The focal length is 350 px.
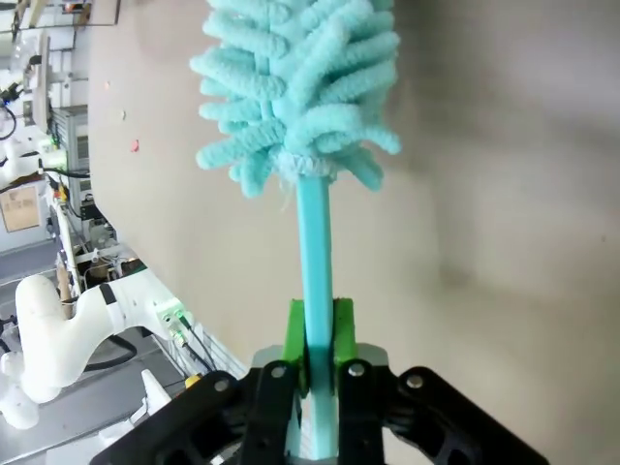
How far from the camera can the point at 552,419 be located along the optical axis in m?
0.16

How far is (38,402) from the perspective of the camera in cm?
63.5

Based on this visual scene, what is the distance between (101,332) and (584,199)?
0.78 meters

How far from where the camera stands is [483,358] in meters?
0.19

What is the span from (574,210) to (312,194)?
131mm

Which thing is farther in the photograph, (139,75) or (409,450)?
(139,75)

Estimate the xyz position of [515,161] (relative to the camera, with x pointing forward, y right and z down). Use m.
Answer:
(0.151, 0.103, -0.040)

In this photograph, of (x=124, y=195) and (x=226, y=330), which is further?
(x=124, y=195)

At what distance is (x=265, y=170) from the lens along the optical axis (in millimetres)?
113

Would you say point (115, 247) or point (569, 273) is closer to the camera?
point (569, 273)

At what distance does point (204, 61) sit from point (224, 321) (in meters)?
0.34

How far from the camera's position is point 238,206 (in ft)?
1.04

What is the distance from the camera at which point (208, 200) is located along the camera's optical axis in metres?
0.35

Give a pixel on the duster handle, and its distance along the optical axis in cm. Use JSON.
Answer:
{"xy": [313, 242], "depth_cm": 11.2}

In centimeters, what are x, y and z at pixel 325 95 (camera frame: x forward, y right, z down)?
(10.1, 0.5, -4.4)

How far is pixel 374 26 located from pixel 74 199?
7.324ft

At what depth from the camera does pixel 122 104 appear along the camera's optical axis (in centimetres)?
47.5

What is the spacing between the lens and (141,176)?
0.47 m
